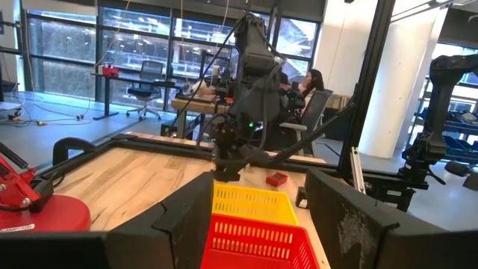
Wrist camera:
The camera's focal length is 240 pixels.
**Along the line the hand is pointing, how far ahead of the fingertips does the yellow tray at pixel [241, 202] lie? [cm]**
30.1 centimeters.

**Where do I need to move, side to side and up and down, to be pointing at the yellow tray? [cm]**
0.9 centimeters left; 22.4 centimeters down.

